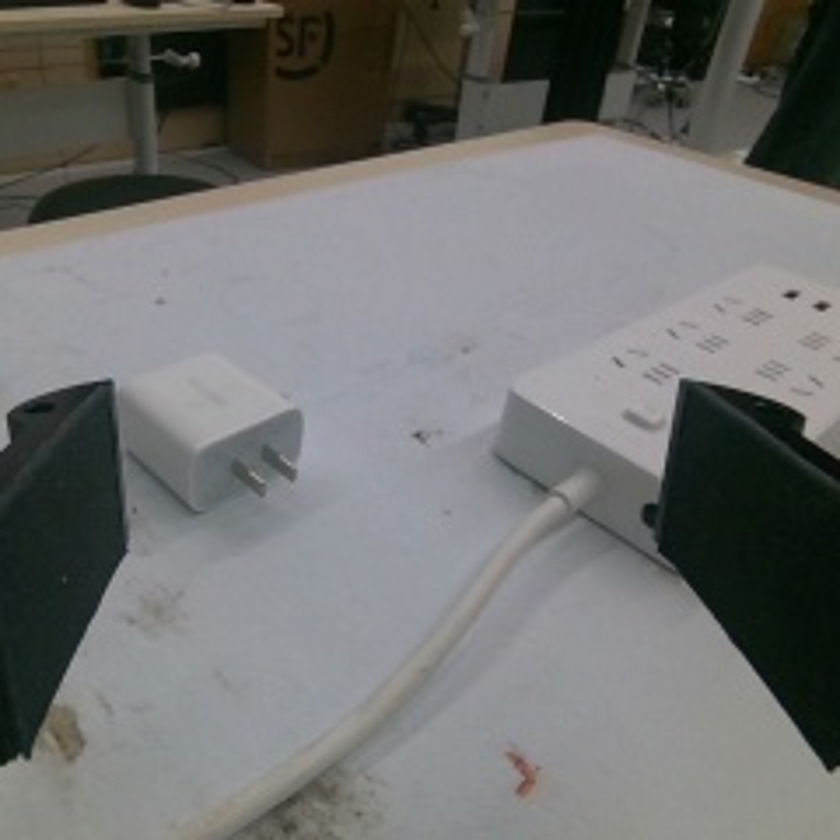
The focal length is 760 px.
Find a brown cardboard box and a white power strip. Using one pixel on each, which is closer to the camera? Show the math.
Brown cardboard box: pixel (313, 61), depth ~ 256.4 cm
White power strip: pixel (775, 337), depth ~ 32.4 cm
Comparison: 32.4 < 256.4
Closer: white power strip
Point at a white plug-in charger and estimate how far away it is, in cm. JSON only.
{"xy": [208, 425], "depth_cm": 24.9}
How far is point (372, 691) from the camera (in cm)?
20.2
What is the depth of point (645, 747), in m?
0.193
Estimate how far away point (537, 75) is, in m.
2.434
